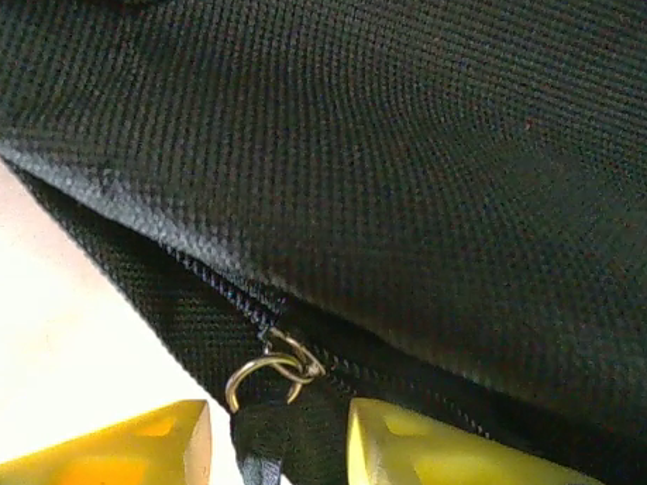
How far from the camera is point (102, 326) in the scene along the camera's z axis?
0.207 meters

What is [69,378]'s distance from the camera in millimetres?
213

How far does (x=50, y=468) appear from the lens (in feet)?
0.216

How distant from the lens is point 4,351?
21.8 cm

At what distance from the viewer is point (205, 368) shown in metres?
0.133

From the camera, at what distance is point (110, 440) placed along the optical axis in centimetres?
7.4

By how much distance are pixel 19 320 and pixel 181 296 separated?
0.120 m

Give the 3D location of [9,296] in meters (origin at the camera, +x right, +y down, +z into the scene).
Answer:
(-0.128, 0.022, 0.214)

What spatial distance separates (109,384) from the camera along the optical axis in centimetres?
21.0

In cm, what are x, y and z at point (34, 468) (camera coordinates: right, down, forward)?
(-3.6, 2.8, 6.6)

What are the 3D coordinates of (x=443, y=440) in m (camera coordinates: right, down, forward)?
(0.016, 0.027, 0.077)

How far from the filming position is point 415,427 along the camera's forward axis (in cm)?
8.2

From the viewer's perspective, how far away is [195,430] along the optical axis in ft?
0.256
